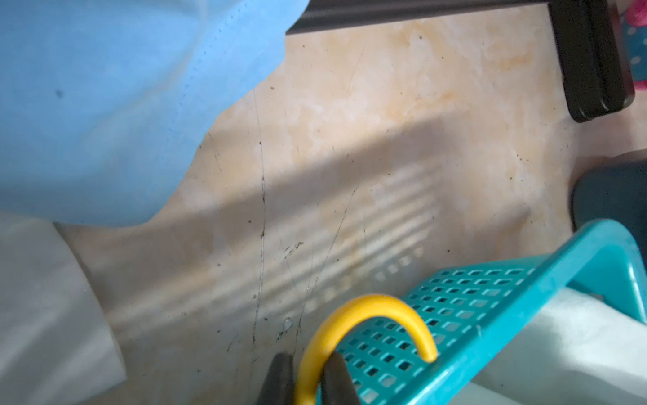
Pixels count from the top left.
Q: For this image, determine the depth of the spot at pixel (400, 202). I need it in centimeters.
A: 23.6
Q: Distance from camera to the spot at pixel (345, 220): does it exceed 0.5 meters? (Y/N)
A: N
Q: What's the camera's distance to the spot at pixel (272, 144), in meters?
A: 0.192
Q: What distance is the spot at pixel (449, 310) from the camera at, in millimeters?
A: 163
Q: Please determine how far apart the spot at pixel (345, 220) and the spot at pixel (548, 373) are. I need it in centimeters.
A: 14.6
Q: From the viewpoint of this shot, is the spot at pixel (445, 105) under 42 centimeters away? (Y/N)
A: Y
